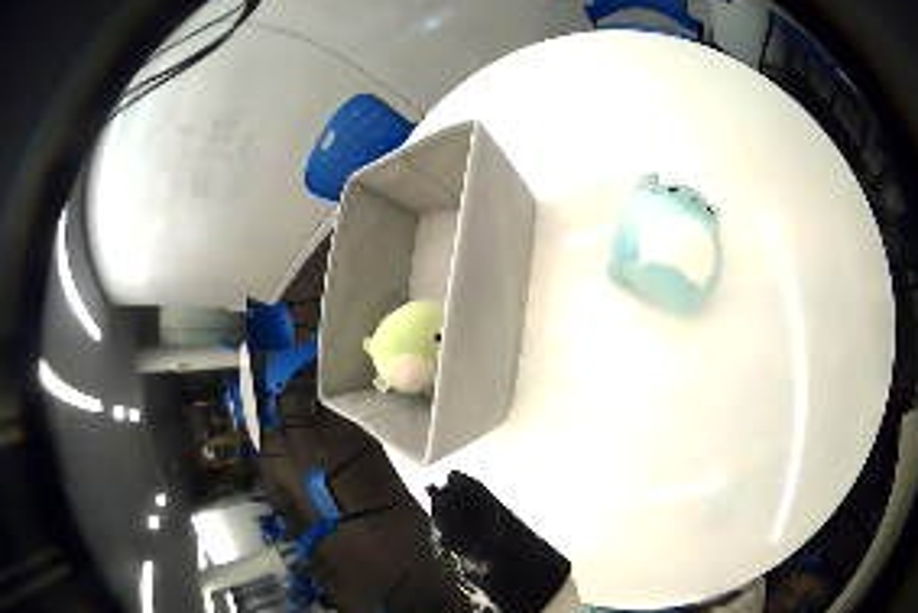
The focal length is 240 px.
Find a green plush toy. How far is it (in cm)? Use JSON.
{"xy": [403, 342], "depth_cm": 27.6}
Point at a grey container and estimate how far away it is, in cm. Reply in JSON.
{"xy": [433, 215], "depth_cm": 39.0}
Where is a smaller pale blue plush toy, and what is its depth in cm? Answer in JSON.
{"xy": [663, 257], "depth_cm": 16.5}
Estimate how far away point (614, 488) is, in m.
0.263
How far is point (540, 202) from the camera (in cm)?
30.5
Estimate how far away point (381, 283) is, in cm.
36.8
